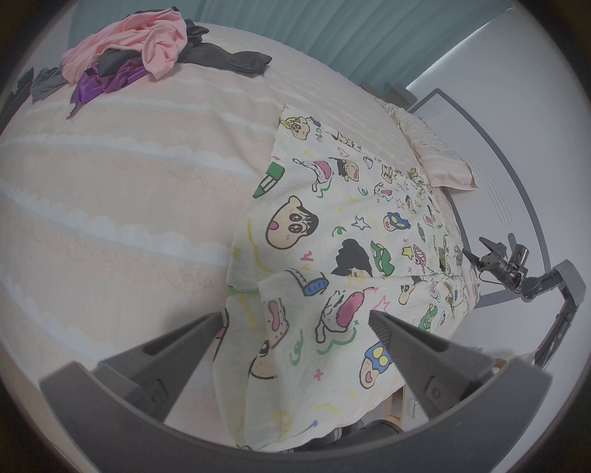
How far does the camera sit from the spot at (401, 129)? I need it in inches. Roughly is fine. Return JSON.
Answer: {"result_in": 26}
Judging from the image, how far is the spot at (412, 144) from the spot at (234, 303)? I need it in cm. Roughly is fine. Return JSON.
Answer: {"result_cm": 93}
